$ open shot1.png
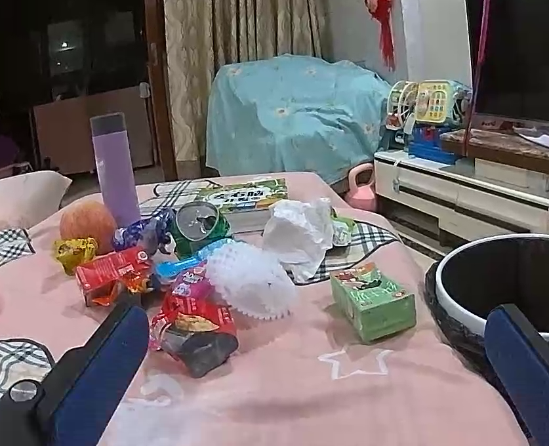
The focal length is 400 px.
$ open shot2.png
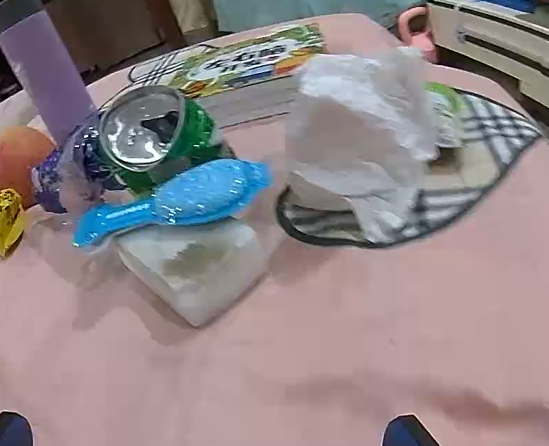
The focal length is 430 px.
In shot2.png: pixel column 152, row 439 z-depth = 15.1cm.
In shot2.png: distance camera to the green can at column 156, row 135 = 22.3cm.
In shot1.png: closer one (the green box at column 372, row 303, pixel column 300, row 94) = The green box at column 372, row 303.
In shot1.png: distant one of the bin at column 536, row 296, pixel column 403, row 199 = Pixel column 403, row 199.
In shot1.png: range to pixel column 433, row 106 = 157.3cm.
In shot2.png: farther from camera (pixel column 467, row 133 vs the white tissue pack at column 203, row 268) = Pixel column 467, row 133.
